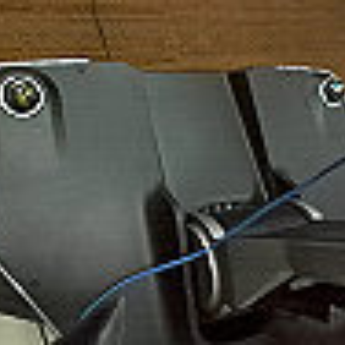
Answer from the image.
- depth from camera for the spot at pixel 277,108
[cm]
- 58.1 cm
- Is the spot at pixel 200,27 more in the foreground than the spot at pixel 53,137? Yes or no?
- No
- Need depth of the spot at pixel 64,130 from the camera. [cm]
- 43.4 cm
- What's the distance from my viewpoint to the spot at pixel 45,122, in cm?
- 42.5 cm
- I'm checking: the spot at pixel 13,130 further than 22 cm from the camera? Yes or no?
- Yes
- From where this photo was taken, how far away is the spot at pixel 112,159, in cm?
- 44.5 cm
